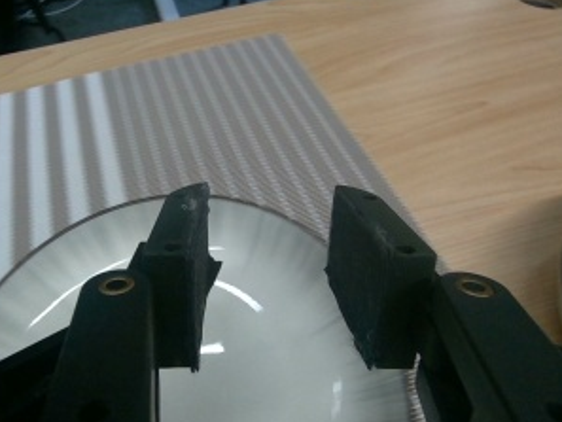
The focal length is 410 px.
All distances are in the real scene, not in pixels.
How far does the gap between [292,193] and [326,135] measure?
0.055 metres

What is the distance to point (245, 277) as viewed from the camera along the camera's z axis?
20.4 centimetres

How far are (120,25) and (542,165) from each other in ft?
5.154

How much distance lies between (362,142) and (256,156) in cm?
7.0

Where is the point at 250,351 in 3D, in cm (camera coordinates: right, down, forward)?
(-1.4, 6.4, 18.8)

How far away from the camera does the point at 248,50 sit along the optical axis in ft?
1.094

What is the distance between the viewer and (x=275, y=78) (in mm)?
313

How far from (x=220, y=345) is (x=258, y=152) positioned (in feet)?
0.416

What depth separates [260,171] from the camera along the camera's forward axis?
0.257 meters

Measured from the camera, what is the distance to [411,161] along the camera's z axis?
0.878ft

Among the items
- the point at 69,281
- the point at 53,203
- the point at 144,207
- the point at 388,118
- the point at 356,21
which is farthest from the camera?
the point at 356,21

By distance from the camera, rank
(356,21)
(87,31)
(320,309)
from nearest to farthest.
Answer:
1. (320,309)
2. (356,21)
3. (87,31)

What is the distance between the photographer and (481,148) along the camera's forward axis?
0.911 feet

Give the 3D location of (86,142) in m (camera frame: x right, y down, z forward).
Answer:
(-0.132, -0.046, 0.265)

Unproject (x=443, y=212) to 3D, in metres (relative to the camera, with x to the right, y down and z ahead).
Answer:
(0.091, 0.001, 0.246)

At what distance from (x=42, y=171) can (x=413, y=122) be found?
24.9 cm

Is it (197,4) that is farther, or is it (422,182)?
(197,4)

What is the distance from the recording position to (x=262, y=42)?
1.116ft

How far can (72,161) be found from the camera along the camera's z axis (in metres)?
0.255

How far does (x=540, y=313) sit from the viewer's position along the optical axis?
21.2 centimetres

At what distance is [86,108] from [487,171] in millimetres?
273

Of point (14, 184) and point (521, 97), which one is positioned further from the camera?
point (521, 97)
